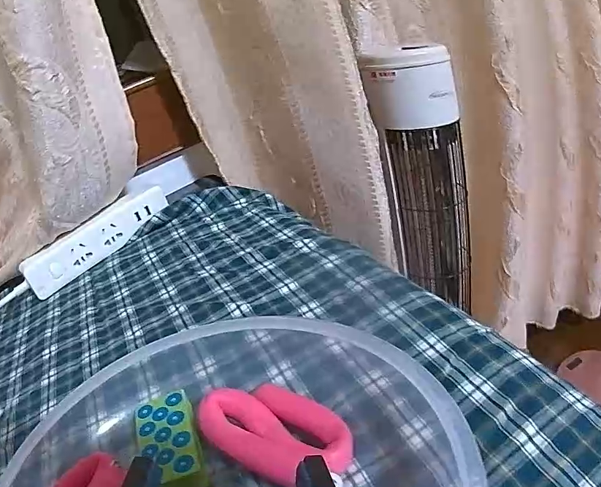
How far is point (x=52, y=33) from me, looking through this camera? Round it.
36 cm, roughly.
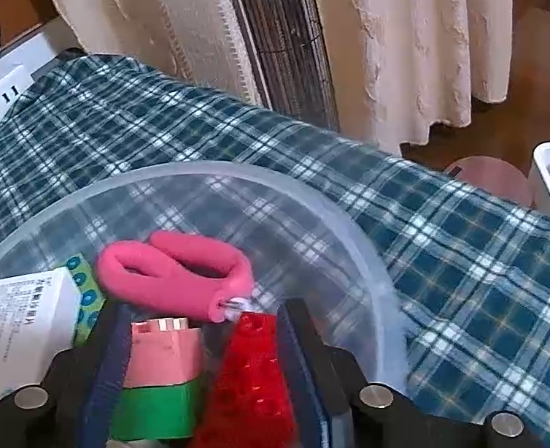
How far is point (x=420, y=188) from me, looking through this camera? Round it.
22 cm, roughly.
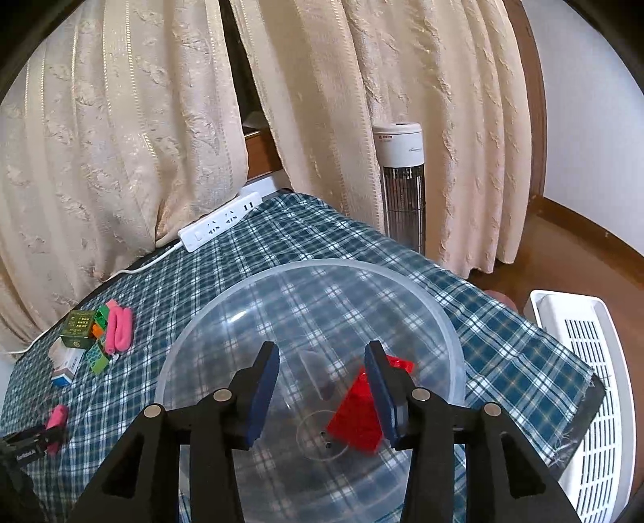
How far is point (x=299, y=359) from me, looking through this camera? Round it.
20 cm, roughly.
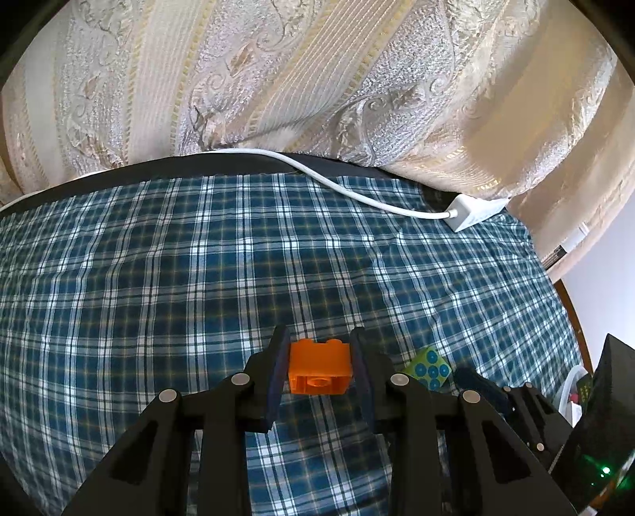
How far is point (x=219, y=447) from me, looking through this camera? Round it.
5 cm, roughly.
